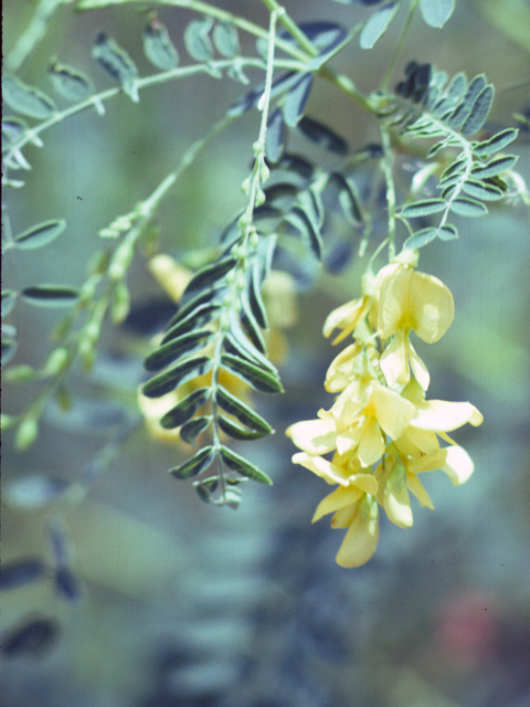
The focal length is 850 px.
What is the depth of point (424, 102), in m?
0.163
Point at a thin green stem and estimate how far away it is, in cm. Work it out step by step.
Pixel: (389, 186)
Opposite edges: (382, 123), (393, 257)
Size in the image = √((393 − 382)² + (257 − 123)²) = 134 px
Physical size ≈ 2.6 cm
Distance = focal length × physical size ÷ size in the image = 850 × 2.6 ÷ 134 = 16.5 cm
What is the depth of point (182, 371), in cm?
15.7
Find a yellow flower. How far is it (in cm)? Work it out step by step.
Pixel: (409, 315)
Opposite edges: (401, 384), (419, 273)
Size in the image = √((419 − 401)² + (384 − 273)²) = 112 px
Physical size ≈ 1.9 cm
Distance = focal length × physical size ÷ size in the image = 850 × 1.9 ÷ 112 = 14.4 cm
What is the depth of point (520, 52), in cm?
23.1
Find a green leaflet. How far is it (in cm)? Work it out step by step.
Pixel: (178, 349)
Opposite edges: (144, 366), (212, 331)
Size in the image = √((212 − 144)² + (366 − 331)²) = 76 px
Physical size ≈ 1.4 cm
Distance = focal length × physical size ÷ size in the image = 850 × 1.4 ÷ 76 = 15.7 cm
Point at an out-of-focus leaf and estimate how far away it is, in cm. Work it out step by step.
Pixel: (117, 64)
Opposite edges: (97, 35), (139, 98)
Size in the image = √((139 − 97)² + (98 − 35)²) = 76 px
Physical size ≈ 1.5 cm
Distance = focal length × physical size ÷ size in the image = 850 × 1.5 ÷ 76 = 16.8 cm
